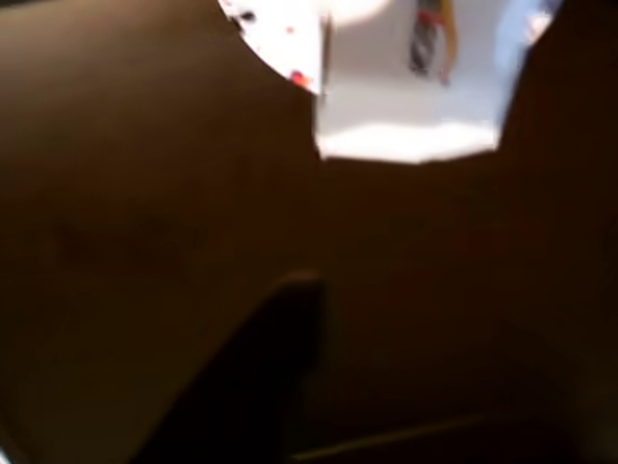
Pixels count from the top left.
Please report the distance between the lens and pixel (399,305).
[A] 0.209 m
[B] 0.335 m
[A] 0.209 m

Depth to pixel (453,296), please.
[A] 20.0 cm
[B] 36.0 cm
[A] 20.0 cm

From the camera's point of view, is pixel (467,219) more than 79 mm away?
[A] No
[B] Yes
[B] Yes

